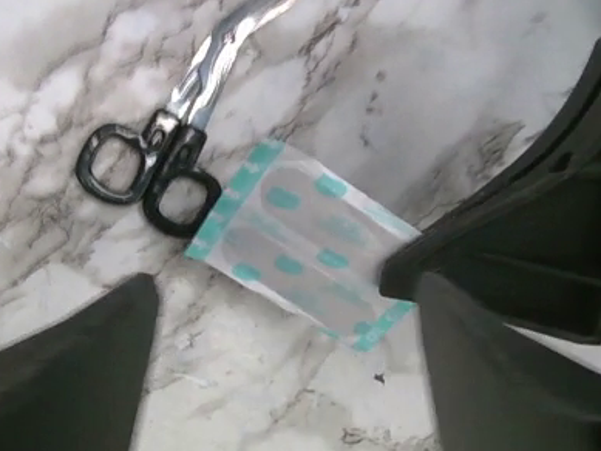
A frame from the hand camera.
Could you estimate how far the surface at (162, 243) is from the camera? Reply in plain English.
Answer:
The range from the camera to the surface at (162, 243) is 26.6 centimeters.
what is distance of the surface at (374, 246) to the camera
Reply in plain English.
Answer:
From where the picture was taken, the surface at (374, 246) is about 23.4 centimeters away.
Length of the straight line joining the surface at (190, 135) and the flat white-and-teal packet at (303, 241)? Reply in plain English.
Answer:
The estimated distance from the flat white-and-teal packet at (303, 241) to the surface at (190, 135) is 7.3 centimeters.
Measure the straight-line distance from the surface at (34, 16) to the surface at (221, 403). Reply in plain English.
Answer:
Taking depth into account, the surface at (34, 16) and the surface at (221, 403) are 18.4 centimeters apart.
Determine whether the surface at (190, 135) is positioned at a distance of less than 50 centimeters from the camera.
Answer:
yes
